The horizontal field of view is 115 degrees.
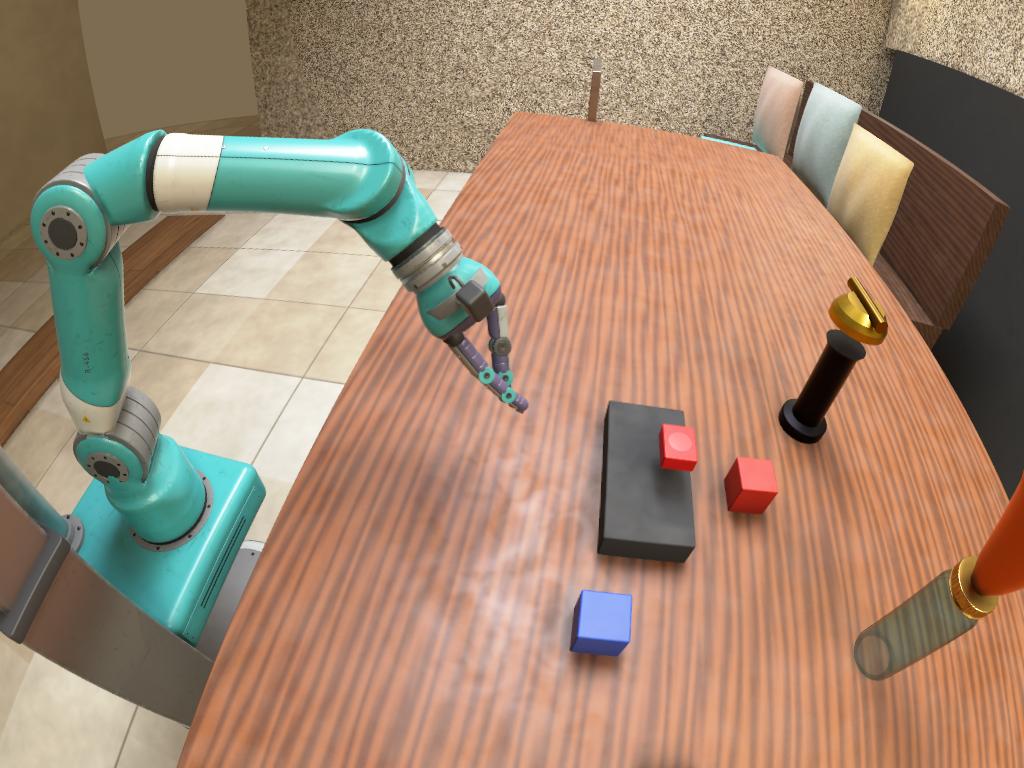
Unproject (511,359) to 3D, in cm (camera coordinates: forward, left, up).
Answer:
(66.8, 0.1, 3.2)

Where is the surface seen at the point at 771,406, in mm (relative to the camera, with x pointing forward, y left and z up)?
(627, -351, -30)

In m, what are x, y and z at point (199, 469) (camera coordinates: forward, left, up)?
(0.654, 0.467, -0.128)

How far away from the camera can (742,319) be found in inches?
30.33

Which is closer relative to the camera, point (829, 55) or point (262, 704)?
point (262, 704)

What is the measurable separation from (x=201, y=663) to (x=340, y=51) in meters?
3.524

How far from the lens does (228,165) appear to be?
320 millimetres

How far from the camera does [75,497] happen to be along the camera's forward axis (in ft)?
4.226

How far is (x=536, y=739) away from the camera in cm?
33.8

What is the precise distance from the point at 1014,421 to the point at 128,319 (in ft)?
12.808

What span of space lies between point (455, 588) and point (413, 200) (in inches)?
13.34

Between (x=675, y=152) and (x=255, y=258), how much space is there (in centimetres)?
211.9

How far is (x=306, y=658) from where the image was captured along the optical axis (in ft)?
1.224

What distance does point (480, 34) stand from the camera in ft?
8.626

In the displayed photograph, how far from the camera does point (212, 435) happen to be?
155.0cm

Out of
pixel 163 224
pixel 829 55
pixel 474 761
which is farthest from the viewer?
pixel 163 224

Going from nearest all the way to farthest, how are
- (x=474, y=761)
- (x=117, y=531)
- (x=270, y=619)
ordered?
(x=474, y=761) → (x=270, y=619) → (x=117, y=531)

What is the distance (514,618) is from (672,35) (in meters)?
3.216

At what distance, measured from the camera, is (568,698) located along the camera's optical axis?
365 mm

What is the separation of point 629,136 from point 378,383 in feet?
4.368

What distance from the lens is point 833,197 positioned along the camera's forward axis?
1490 millimetres

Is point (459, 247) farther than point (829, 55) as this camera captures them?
No

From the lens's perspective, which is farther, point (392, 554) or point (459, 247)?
point (392, 554)
